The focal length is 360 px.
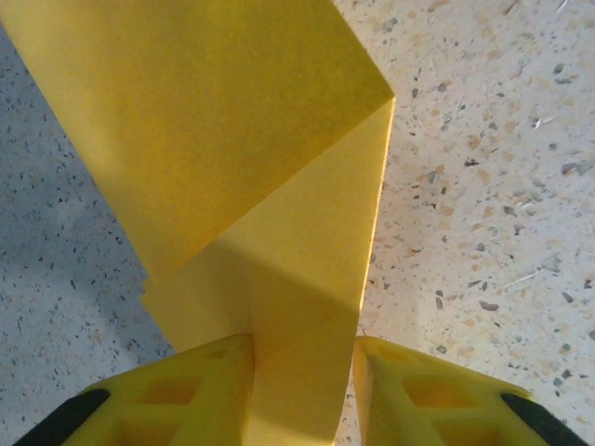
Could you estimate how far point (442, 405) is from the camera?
0.071 meters

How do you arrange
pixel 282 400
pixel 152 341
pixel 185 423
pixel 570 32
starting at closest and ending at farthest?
pixel 185 423
pixel 570 32
pixel 282 400
pixel 152 341

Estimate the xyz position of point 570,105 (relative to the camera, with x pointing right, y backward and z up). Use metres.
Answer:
(0.061, -0.080, 0.026)

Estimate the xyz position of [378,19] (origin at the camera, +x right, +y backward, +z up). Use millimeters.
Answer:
(21, -93, 53)

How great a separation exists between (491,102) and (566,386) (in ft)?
0.231

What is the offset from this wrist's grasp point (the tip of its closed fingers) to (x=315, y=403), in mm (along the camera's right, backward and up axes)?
(4, -3, -14)

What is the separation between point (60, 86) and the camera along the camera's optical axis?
109 millimetres

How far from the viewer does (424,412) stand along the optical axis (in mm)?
58

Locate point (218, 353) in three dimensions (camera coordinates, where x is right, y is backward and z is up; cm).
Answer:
(-1.7, -7.9, -2.9)

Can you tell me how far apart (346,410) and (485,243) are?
65 millimetres

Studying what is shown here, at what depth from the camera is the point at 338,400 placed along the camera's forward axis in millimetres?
93

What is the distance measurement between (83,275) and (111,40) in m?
0.097

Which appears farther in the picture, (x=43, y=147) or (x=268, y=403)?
(x=43, y=147)

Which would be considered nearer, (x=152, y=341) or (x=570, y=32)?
(x=570, y=32)

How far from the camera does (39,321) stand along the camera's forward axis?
0.165 m

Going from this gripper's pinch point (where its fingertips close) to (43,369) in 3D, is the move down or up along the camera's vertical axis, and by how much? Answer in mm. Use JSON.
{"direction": "down", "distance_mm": 35}

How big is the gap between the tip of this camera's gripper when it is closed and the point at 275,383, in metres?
0.012

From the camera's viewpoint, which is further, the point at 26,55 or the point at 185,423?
the point at 26,55

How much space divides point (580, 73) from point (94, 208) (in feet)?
0.519

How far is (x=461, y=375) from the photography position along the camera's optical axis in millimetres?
69

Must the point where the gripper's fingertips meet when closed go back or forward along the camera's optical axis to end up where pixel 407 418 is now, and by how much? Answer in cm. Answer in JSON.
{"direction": "back", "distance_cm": 3.6}

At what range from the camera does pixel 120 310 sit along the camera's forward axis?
14.3 centimetres

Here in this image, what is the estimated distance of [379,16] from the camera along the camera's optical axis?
93 mm

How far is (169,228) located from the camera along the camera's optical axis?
0.344 ft

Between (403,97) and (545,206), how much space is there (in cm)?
4.3

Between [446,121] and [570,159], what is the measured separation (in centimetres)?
2.8

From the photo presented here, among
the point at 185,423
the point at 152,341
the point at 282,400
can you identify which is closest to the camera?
the point at 185,423
